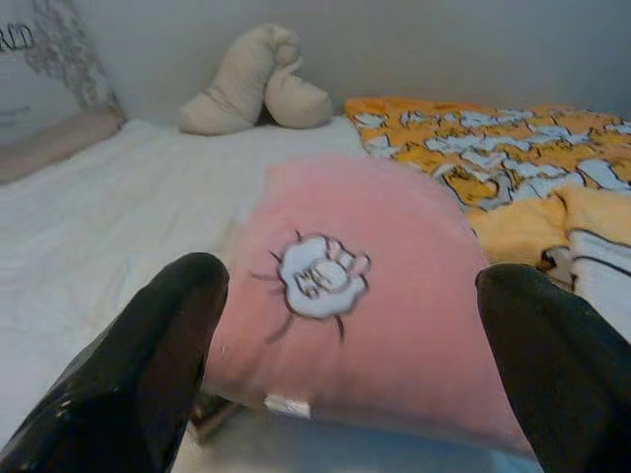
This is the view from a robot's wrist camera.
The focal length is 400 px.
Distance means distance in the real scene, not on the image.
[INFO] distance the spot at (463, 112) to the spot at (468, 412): 113 cm
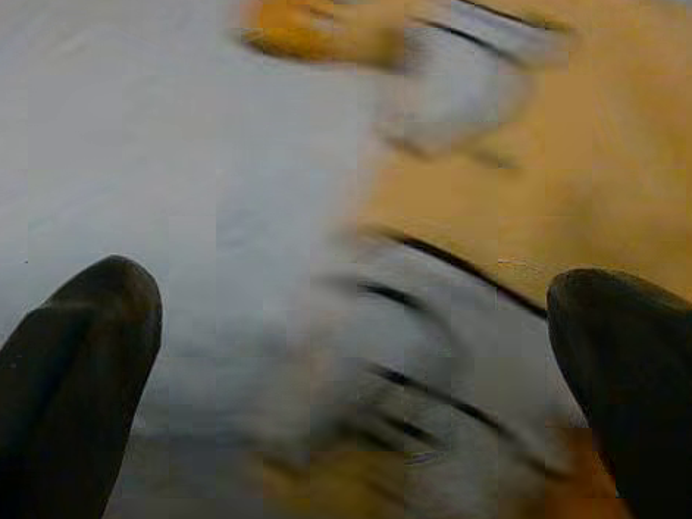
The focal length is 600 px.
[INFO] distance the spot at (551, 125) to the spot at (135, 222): 25 cm
